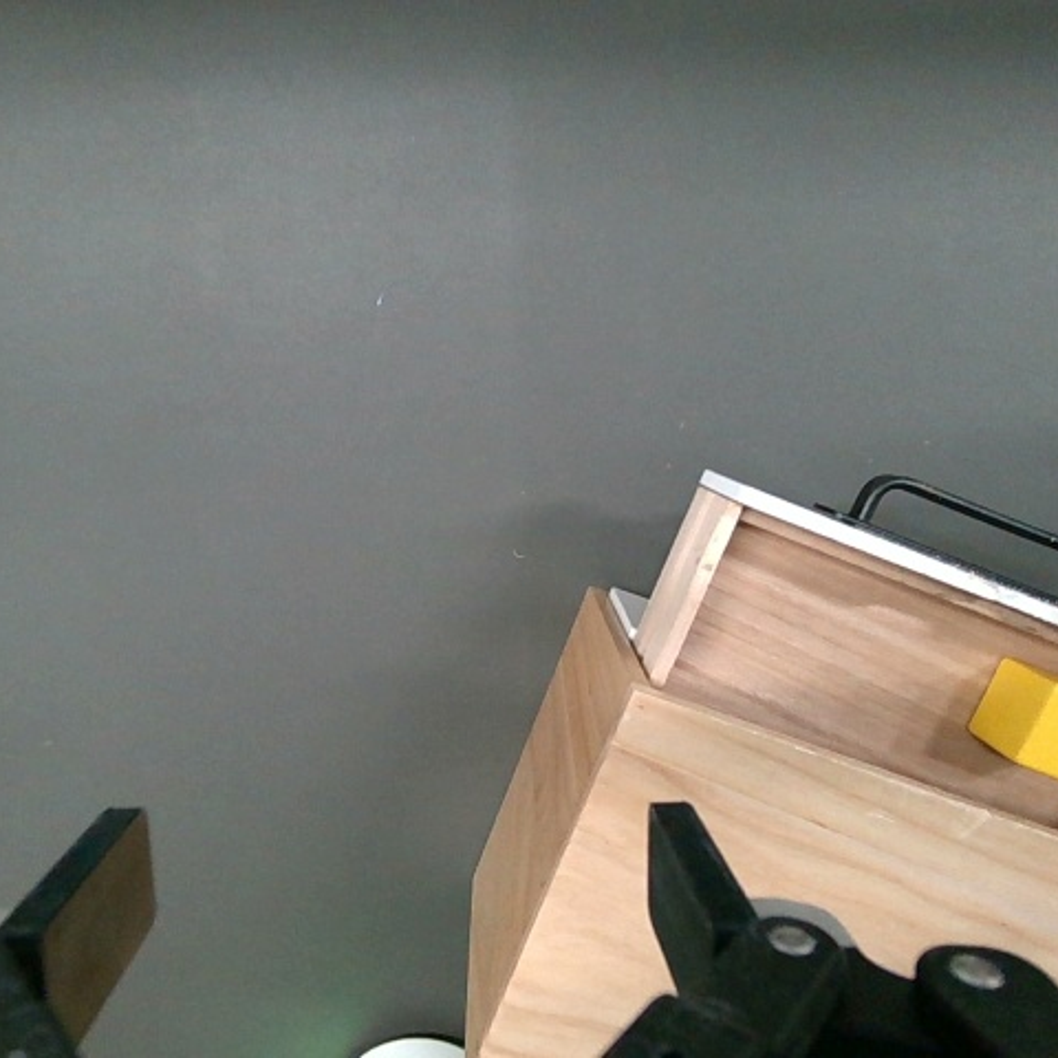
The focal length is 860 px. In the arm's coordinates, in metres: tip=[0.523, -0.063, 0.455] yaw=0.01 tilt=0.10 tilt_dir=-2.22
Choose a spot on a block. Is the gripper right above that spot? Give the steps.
Block: pixel (1054, 724)
Spot straight below the gripper: (481, 518)
Error right in the image ≈ 0.312 m
Error up in the image ≈ -0.091 m
Image right, in the arm's axes = (cos(yaw), sin(yaw)) = (cos(0.01), sin(0.01)) = (1.000, 0.010)
Image up, in the arm's axes = (-sin(yaw), cos(yaw)) = (-0.010, 1.000)
Move = error right × image right + error up × image up = 0.312 × (1.000, 0.010) + (-0.091) × (-0.010, 1.000) = (0.313, -0.088) m
New position = tip + move = (0.523, -0.063) + (0.313, -0.088) = (0.836, -0.151) m
Distance to move = √(0.313² + (-0.088)²) = 0.325 m
Lined up (within 0.02 m)? 0.325 ≥ 0.02, so no
